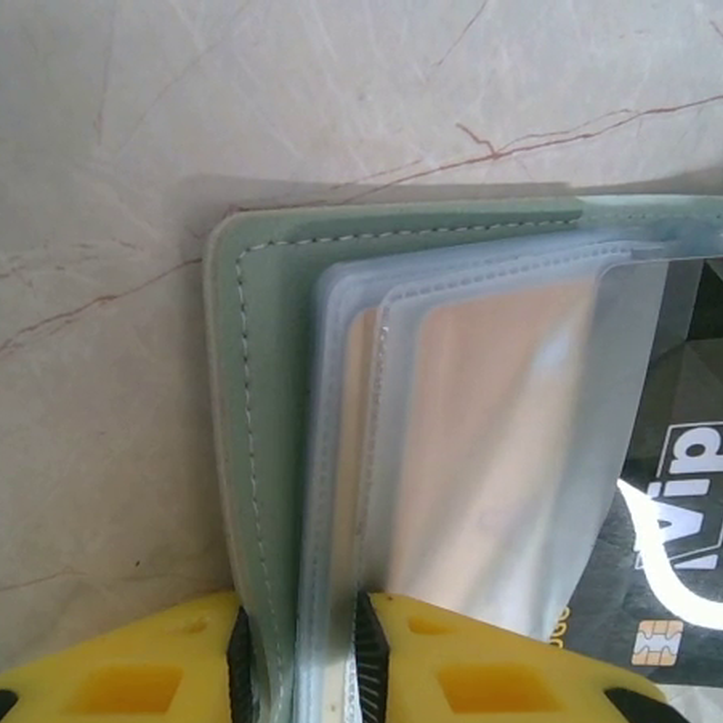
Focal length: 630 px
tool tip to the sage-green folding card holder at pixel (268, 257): 5.4cm
